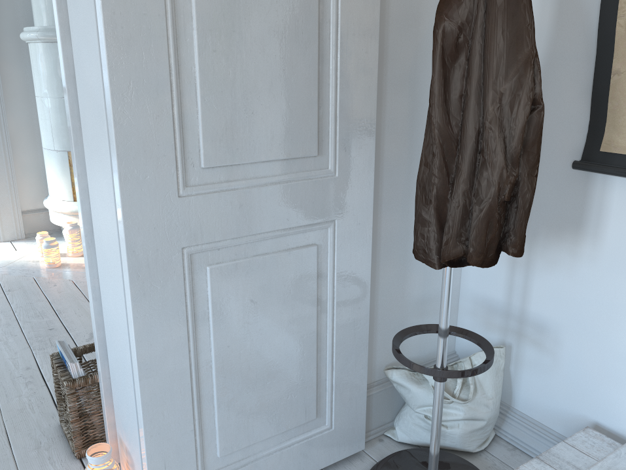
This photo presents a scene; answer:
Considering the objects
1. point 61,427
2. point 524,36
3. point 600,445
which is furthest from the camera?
point 61,427

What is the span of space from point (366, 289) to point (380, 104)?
0.51 metres

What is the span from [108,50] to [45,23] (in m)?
2.75

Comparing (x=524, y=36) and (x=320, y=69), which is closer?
(x=524, y=36)

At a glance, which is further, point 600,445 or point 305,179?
point 600,445

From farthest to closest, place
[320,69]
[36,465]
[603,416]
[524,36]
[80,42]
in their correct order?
[36,465], [603,416], [320,69], [80,42], [524,36]

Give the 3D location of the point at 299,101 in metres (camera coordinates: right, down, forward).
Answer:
(-0.03, -0.31, 1.34)

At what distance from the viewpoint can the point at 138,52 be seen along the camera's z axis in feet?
3.65

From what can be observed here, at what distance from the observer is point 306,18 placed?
51.3 inches

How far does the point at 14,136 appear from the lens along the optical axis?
3.81 meters

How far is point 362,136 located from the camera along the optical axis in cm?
147

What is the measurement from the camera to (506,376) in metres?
1.88

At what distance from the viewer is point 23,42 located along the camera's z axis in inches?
146

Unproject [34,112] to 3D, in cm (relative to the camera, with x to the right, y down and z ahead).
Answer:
(-185, -81, 384)

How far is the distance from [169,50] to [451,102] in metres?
0.58

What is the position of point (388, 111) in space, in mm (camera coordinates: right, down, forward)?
(210, -342, 1616)

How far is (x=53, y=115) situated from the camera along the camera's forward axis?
3.49 meters

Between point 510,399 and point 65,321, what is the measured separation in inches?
77.7

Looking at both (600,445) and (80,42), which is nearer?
(80,42)

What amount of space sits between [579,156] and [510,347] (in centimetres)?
64

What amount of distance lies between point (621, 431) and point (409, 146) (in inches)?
38.4

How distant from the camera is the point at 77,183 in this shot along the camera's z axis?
1452mm

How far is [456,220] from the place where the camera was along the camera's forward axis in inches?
48.5
